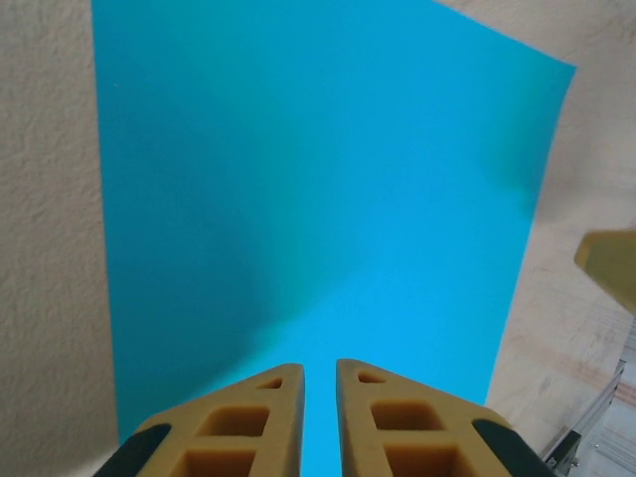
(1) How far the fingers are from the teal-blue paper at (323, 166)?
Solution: 2.1 in
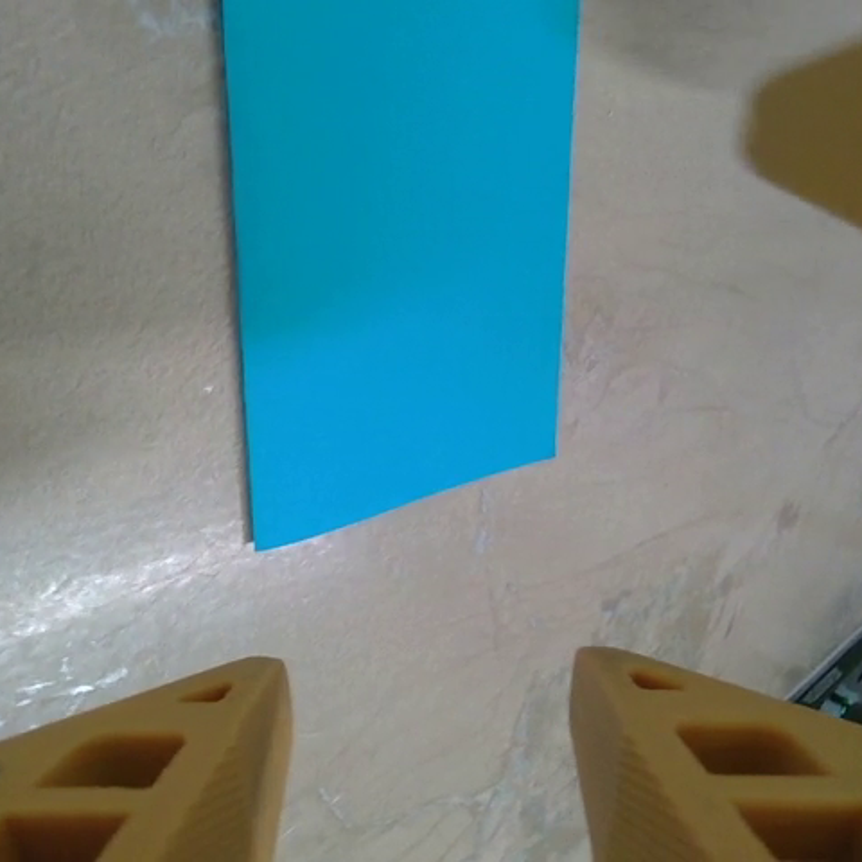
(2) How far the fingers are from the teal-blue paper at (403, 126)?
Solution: 4.5 in
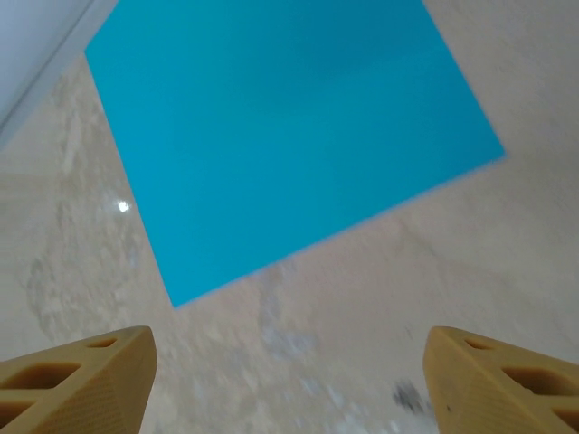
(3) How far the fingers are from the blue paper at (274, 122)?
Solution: 4.3 in
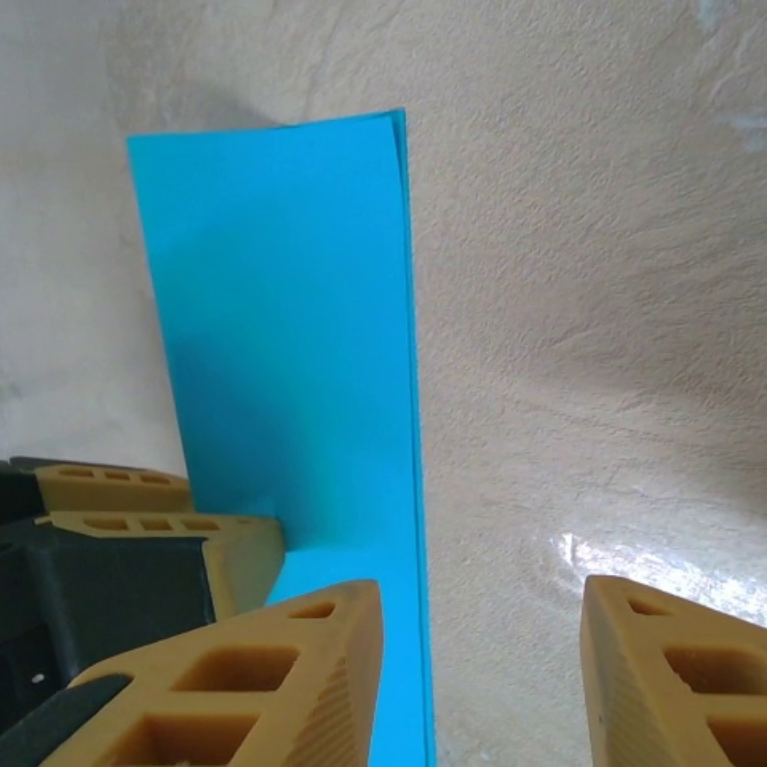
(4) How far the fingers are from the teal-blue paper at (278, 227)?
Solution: 4.4 in
